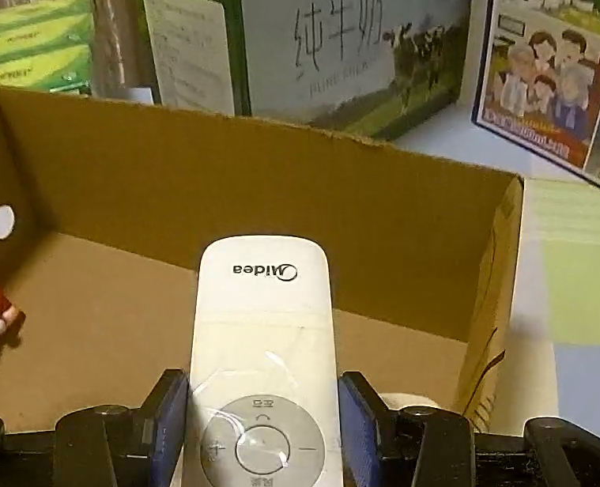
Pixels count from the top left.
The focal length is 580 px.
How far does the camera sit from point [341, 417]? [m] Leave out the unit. 0.132
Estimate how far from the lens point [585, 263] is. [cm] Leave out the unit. 39.9
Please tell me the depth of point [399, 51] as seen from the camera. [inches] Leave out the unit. 17.7
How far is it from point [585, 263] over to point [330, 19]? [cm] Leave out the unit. 25.0
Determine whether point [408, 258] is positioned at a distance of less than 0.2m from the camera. nope
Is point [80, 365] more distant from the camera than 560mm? nope
